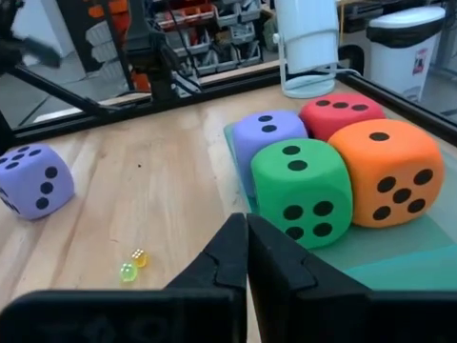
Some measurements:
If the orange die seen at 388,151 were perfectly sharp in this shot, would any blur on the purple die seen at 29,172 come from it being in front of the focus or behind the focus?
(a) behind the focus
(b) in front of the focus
(a) behind the focus
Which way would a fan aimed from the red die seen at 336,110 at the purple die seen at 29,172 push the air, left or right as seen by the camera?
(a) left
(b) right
(a) left
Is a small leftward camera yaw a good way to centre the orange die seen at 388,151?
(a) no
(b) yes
(a) no
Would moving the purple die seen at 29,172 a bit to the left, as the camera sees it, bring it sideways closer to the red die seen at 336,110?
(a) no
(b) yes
(a) no
